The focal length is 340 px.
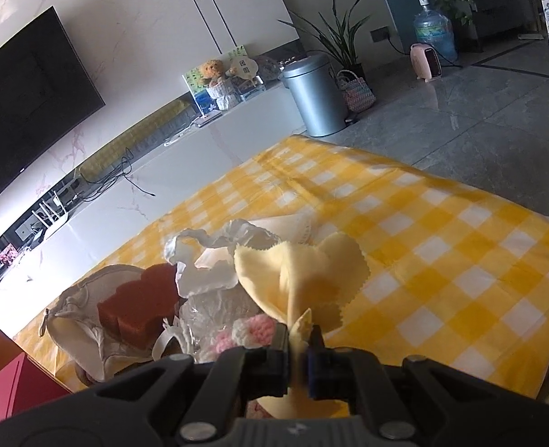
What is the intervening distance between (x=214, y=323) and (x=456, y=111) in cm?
155.3

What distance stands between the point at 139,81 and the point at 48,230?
0.958 m

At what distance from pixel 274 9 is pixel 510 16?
6.793ft

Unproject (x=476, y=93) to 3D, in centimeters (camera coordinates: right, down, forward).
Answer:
(102.8, -70.1, 144.9)

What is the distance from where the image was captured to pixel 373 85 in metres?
2.074

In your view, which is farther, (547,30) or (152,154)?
(547,30)

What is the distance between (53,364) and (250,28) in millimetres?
1918

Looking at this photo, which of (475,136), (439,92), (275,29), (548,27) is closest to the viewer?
(475,136)

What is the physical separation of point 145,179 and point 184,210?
3.863 ft

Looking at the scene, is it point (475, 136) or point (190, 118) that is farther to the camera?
point (190, 118)

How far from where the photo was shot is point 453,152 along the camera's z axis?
114.1 centimetres

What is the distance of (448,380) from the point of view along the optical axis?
70 millimetres

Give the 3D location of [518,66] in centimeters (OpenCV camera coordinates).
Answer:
(150.6, -104.5, 157.0)

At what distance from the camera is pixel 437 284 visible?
25.5cm

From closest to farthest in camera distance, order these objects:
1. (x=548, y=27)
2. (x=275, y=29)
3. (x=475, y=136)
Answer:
1. (x=475, y=136)
2. (x=275, y=29)
3. (x=548, y=27)

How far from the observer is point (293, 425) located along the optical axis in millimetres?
55

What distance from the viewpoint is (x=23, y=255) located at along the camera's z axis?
157.2cm

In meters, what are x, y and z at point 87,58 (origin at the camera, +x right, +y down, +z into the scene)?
(-1.029, -0.914, 1.496)

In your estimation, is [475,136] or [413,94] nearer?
[475,136]

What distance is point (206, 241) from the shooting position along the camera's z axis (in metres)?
0.283

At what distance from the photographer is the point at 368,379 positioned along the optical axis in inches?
2.92

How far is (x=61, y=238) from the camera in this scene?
1569 mm

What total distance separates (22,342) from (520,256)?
0.810 meters
